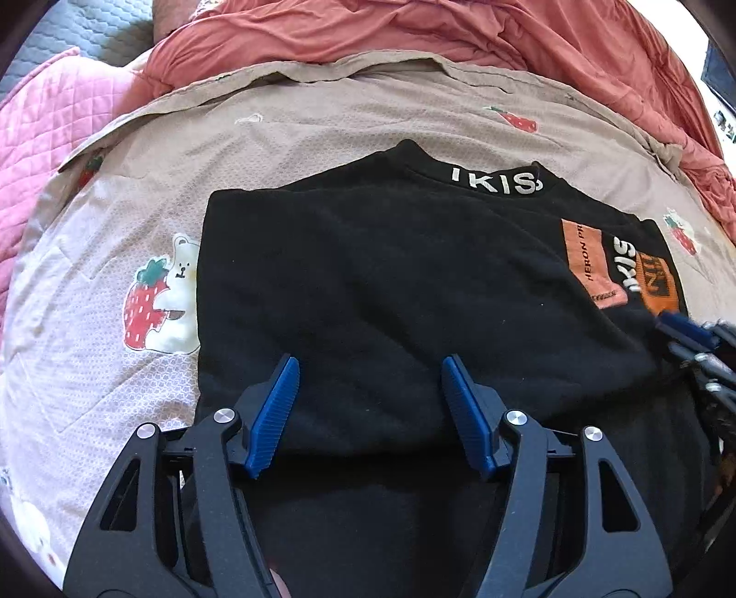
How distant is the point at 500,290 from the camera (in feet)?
0.419

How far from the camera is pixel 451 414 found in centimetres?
9.2

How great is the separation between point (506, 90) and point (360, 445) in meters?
0.491

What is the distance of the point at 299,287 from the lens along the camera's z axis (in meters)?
0.124

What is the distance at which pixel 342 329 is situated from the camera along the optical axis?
0.113 metres

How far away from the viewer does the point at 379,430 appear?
0.092 meters

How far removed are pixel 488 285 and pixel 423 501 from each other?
0.333ft

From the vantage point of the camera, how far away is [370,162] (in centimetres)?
18.5

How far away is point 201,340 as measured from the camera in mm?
119

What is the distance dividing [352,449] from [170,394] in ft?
0.335

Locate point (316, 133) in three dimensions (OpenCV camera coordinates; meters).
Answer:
(-0.046, -0.143, 0.221)

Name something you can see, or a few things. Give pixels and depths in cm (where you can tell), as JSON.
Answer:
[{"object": "beige-pink bedsheet", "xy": [285, 156], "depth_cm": 20.9}, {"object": "paler salmon-orange label", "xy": [590, 257], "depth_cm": 15.1}, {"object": "black sweatshirt", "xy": [391, 285], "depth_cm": 12.2}, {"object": "grey quilted headboard", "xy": [87, 36]}, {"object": "rust-red duvet", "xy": [414, 32]}, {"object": "quilted pink blanket", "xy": [50, 134]}]

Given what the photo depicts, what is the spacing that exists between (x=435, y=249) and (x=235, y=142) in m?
0.220

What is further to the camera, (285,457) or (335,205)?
(335,205)

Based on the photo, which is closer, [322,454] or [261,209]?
[322,454]

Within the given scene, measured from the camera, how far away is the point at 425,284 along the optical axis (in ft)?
0.409

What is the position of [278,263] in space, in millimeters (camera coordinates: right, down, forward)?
(-43, -15, 131)
